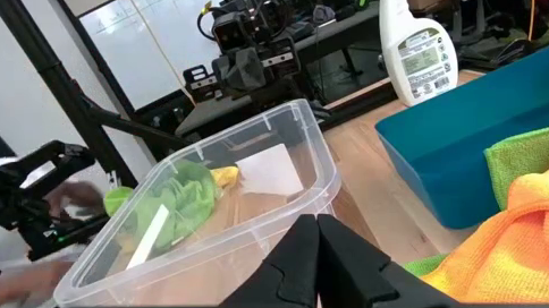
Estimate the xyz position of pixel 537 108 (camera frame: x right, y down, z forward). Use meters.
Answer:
(0.340, -0.060, 0.467)

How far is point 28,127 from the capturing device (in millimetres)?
2945

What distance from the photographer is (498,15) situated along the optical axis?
2306 millimetres

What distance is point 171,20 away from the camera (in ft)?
10.948

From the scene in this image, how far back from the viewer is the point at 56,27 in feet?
10.498

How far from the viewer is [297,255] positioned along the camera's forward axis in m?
0.077

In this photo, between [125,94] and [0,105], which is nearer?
[0,105]

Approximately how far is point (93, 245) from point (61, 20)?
143.09 inches

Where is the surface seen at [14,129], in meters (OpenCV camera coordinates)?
(-2.023, -0.188, 2.911)

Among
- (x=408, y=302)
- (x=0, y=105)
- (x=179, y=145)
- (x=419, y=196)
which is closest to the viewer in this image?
(x=408, y=302)

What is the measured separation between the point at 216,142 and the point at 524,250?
1.043 feet

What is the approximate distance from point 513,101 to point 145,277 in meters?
0.486

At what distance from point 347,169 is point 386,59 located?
23.7 cm

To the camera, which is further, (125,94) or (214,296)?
(125,94)

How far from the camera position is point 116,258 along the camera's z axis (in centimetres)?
27.6

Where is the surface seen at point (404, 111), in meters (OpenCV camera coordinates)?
(0.168, -0.055, 0.474)

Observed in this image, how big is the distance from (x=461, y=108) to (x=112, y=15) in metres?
3.501

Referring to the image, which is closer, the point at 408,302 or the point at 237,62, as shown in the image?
the point at 408,302

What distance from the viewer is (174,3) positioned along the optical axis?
10.815 ft

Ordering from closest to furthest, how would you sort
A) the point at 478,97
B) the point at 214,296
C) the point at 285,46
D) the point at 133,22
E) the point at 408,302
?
the point at 408,302, the point at 214,296, the point at 478,97, the point at 285,46, the point at 133,22

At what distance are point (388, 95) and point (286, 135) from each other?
417 mm

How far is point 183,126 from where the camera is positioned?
1.283 m

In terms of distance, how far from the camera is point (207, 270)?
0.646 ft
